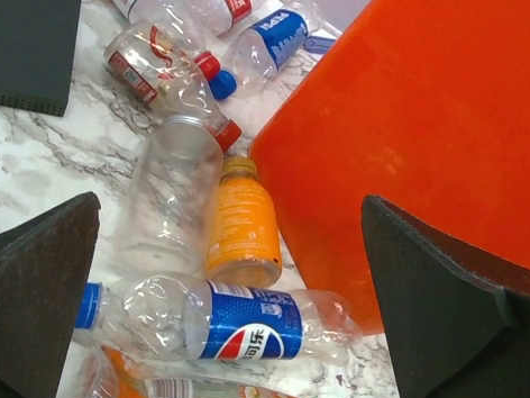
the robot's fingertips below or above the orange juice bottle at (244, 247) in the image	above
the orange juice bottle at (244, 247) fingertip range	21 cm
